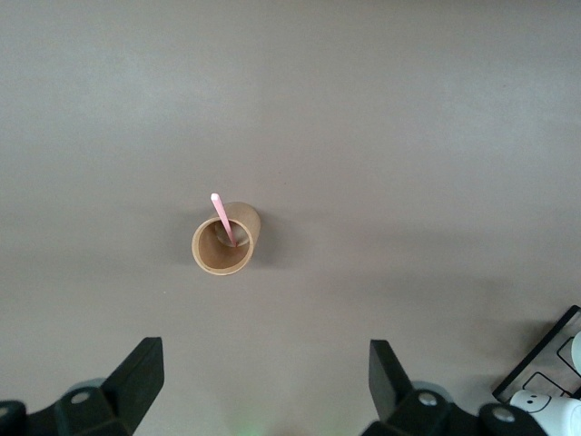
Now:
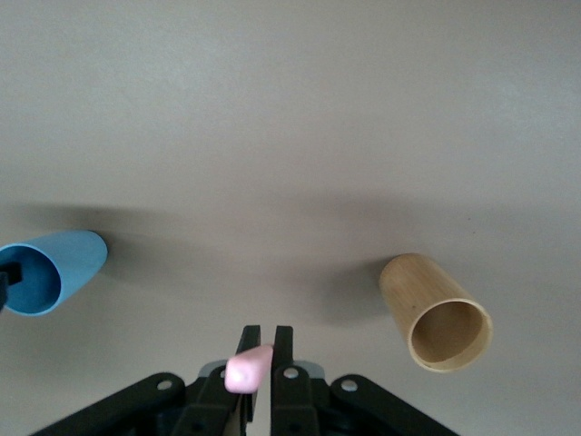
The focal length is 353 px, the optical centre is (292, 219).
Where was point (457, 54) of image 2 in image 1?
[247, 49]
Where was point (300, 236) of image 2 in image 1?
[150, 193]
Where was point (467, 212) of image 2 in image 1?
[274, 168]
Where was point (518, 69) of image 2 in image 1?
[294, 58]
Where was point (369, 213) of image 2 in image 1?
[199, 172]
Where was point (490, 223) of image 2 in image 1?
[294, 177]
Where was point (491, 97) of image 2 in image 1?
[278, 80]
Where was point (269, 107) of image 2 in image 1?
[114, 95]
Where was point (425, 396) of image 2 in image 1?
[267, 323]
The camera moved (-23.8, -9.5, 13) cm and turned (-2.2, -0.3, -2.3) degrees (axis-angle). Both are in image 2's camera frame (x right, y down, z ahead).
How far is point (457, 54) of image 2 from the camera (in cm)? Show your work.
Same point in image 1: (247, 49)
Lens distortion: small
Without the rotation = (247, 49) rotated by (2.2, 0.3, 2.3) degrees = (255, 30)
Parallax in x = 255 − 457 = -202 px
Pixels from centre = 255 − 292 = -37 px
Depth = (focal length × move right − pixels from centre × move ahead) ÷ parallax = (353 × (-23.8) − (-37) × 13) ÷ (-202) = (-8401.4 − (-481)) ÷ (-202) = -7920.4 ÷ (-202) = 39.2 cm
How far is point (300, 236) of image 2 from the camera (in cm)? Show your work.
Same point in image 1: (150, 193)
Lens distortion: small
Without the rotation = (150, 193) rotated by (2.2, 0.3, 2.3) degrees = (153, 174)
Parallax in x = 153 − 300 = -147 px
Pixels from centre = 153 − 292 = -139 px
Depth = (focal length × move right − pixels from centre × move ahead) ÷ parallax = (353 × (-23.8) − (-139) × 13) ÷ (-147) = (-8401.4 − (-1807)) ÷ (-147) = -6594.4 ÷ (-147) = 44.9 cm
